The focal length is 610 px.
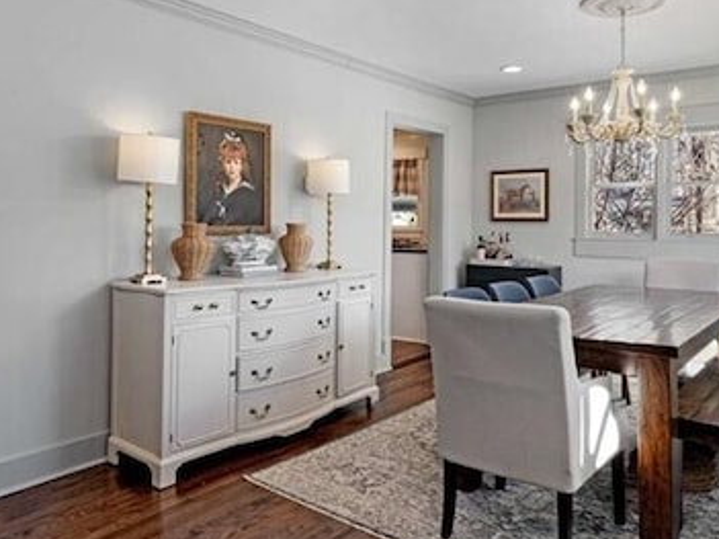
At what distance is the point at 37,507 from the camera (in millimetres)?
2856

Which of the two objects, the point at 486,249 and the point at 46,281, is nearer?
the point at 46,281

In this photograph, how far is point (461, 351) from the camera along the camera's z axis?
2.29m

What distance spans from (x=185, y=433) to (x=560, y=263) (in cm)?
371

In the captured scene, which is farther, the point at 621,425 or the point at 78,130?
the point at 78,130

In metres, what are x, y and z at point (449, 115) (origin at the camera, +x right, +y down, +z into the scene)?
(0.88, -1.48, 5.67)

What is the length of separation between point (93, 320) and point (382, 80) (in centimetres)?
287

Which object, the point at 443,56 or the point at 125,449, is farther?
the point at 443,56

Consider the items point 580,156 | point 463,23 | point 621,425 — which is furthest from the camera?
point 580,156

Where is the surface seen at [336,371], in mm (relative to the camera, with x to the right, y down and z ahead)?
(-126, 629, 3923)

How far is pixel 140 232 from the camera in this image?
3415 mm

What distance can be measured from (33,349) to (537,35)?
11.2 feet

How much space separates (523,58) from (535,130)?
128 centimetres

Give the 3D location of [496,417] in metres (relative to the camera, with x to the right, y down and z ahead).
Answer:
(0.52, 0.54, 2.28)

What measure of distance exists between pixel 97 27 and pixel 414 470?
2.77 m

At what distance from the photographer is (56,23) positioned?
298cm

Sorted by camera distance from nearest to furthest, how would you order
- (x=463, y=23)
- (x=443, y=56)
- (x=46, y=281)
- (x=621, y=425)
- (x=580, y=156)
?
(x=621, y=425) → (x=46, y=281) → (x=463, y=23) → (x=443, y=56) → (x=580, y=156)

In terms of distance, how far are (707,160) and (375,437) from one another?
3.48m

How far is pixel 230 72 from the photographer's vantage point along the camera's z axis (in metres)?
3.77

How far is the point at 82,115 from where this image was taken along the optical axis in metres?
3.12

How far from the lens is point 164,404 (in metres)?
3.03

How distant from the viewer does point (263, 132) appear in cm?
396

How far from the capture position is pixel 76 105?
309cm
